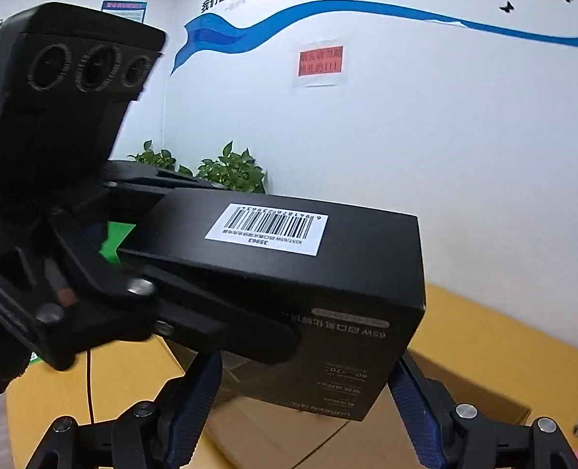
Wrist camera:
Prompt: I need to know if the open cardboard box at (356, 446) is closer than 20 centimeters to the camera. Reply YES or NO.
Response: NO

